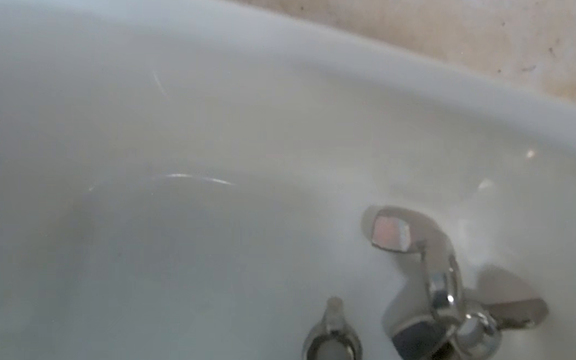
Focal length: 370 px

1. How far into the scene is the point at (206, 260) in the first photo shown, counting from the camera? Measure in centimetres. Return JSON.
{"value_cm": 11.0}
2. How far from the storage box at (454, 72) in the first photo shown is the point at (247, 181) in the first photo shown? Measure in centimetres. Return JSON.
{"value_cm": 7.0}
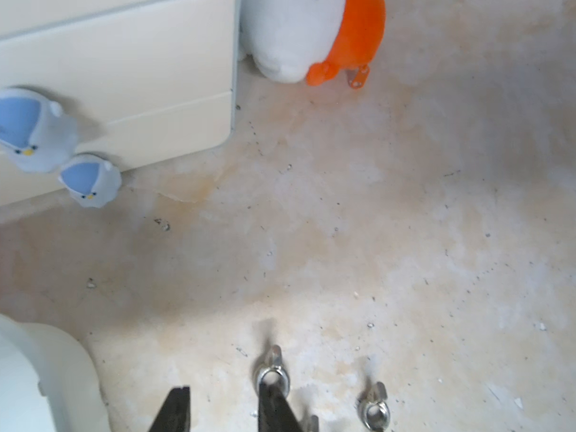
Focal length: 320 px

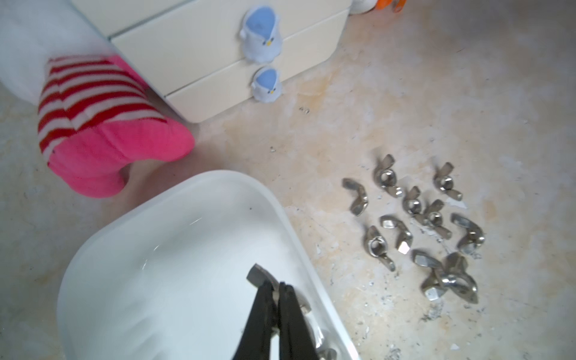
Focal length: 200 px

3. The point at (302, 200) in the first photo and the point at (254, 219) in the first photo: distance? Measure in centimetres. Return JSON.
{"value_cm": 1.5}
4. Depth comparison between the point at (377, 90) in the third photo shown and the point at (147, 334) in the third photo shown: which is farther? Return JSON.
{"value": "point at (377, 90) in the third photo shown"}
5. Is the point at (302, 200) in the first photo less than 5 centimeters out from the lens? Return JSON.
{"value": false}
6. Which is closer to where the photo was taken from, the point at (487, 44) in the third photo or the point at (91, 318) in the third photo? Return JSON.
{"value": "point at (91, 318) in the third photo"}
